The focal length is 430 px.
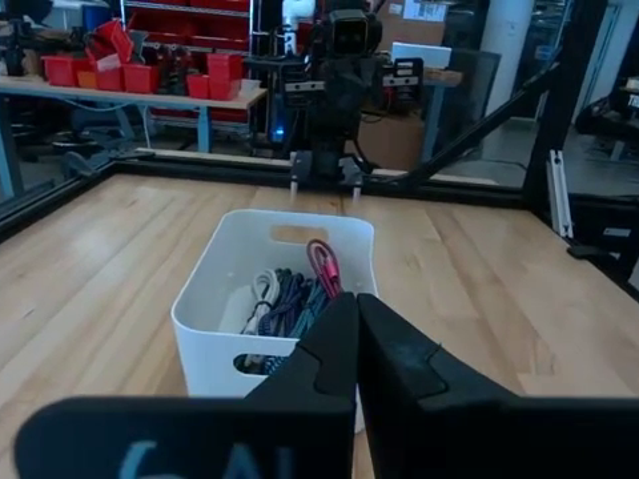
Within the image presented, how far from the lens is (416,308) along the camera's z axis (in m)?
0.439

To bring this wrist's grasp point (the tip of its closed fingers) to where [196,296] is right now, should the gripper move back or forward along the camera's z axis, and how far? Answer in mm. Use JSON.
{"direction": "forward", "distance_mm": 206}

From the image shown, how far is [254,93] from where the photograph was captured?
221.2 centimetres

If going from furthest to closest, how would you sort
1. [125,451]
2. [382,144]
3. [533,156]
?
[382,144]
[533,156]
[125,451]

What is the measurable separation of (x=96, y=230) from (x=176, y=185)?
190 mm

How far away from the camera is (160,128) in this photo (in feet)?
12.014

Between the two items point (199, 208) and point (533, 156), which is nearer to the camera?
point (199, 208)

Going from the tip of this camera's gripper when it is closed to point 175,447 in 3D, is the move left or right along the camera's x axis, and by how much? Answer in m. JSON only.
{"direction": "left", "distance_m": 0.022}

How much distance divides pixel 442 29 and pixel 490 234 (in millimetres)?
2062

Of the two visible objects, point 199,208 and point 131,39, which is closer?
point 199,208

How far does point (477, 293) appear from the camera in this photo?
0.475m

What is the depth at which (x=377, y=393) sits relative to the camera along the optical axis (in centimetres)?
8.0

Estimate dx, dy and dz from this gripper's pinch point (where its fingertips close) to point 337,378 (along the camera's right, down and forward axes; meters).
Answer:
(-0.008, 0.001, -0.045)

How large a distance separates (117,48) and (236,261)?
2.108 m

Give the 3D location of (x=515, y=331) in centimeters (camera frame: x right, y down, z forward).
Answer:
(19.1, 9.0, 41.6)

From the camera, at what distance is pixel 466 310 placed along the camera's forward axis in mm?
443

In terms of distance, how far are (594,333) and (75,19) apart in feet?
13.266

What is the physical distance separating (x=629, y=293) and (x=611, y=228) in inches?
10.67

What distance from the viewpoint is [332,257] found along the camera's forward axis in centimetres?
41.4

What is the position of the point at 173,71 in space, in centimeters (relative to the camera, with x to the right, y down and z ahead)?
(-70.5, -81.4, 208.7)

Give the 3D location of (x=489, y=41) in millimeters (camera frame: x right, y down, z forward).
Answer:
(1671, -1944, 4220)

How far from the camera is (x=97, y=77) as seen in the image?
1.930 meters

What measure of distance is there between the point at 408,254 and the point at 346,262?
14.5cm

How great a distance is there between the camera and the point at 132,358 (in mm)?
334

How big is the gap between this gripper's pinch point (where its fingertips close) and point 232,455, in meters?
0.077

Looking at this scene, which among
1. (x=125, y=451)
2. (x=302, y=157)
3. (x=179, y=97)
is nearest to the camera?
(x=125, y=451)
